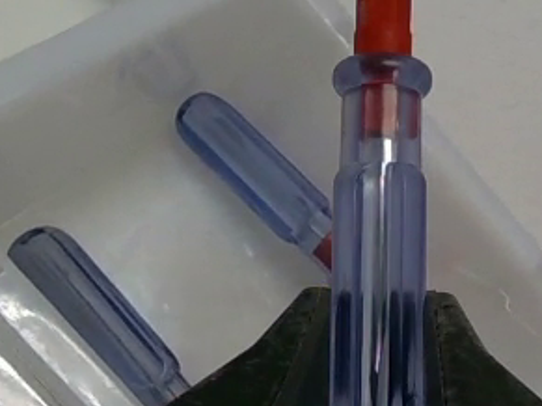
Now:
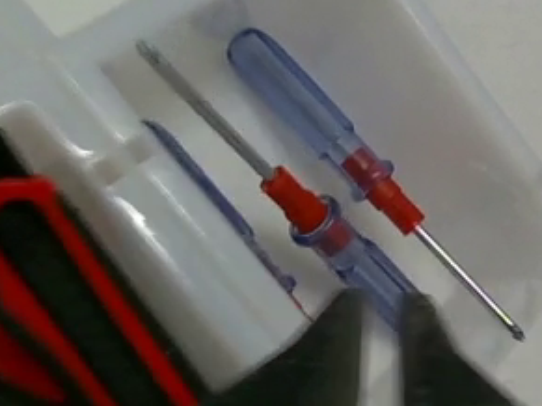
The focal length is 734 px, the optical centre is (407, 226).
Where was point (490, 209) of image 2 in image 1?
[484, 308]
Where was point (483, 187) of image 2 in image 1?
[473, 281]
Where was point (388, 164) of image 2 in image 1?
hidden
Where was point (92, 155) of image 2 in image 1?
out of view
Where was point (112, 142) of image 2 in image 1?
out of view
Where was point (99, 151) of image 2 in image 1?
out of view
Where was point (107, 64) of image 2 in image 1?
out of view
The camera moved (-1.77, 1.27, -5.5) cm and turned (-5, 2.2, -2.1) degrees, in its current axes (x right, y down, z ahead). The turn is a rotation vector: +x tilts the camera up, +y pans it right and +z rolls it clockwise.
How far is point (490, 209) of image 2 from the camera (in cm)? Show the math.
In image 1: (484, 308)
Lens distortion: small
With the camera's turn undone = (484, 308) rotated by (5, -2.2, 2.1) degrees = (453, 246)
Parallax in x = 453 - 490 = -37 px
Pixels from centre = 453 - 407 = 46 px
Depth = (focal length * move right - pixels from centre * move ahead) / parallax = (734 * (-1.77) - 46 * (-5.5)) / (-37) = (-1299.18 - (-253)) / (-37) = -1046.18 / (-37) = 28.3 cm
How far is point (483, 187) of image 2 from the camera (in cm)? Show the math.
In image 1: (473, 281)
Lens distortion: small
With the camera's turn undone = (473, 281) rotated by (5, -2.2, 2.1) degrees = (444, 219)
Parallax in x = 444 - 483 = -39 px
Pixels from centre = 444 - 407 = 37 px
Depth = (focal length * move right - pixels from centre * move ahead) / parallax = (734 * (-1.77) - 37 * (-5.5)) / (-39) = (-1299.18 - (-203.5)) / (-39) = -1095.68 / (-39) = 28.1 cm
